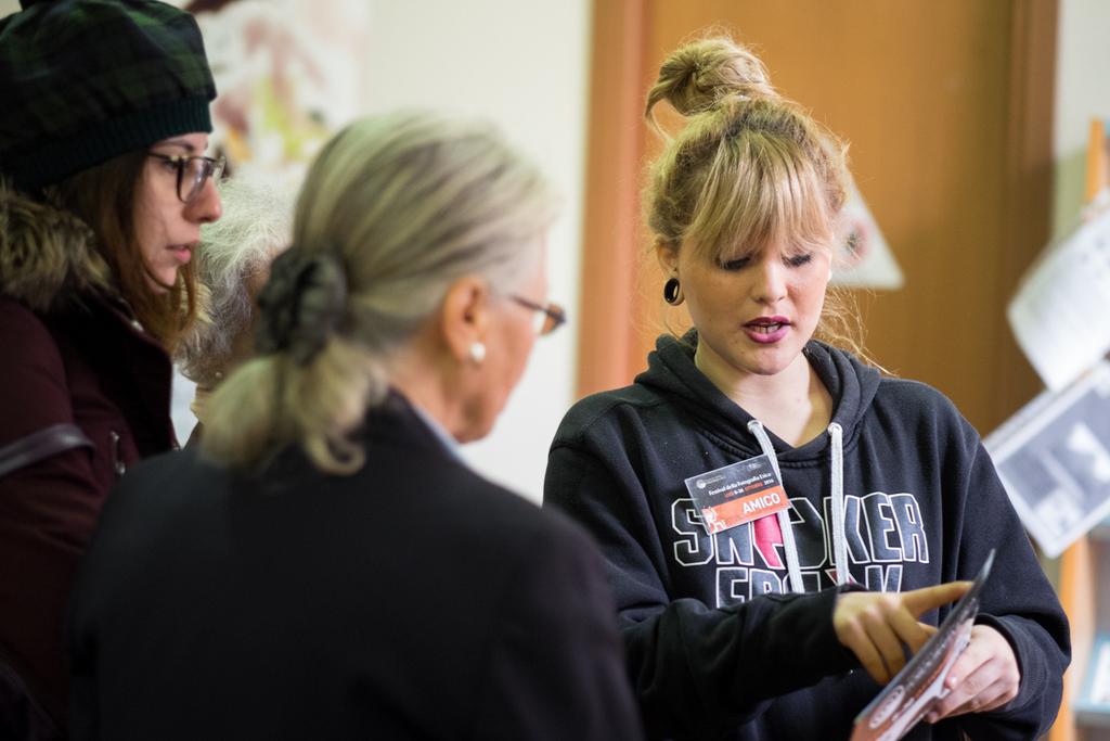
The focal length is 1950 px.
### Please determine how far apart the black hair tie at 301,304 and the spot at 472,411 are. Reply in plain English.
It's about 0.15 m.

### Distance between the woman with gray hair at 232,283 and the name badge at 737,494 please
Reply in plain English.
Roughly 0.58 m.

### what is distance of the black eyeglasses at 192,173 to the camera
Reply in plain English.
1.67 m, roughly.

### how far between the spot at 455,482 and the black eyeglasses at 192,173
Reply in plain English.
They're about 0.48 m apart.

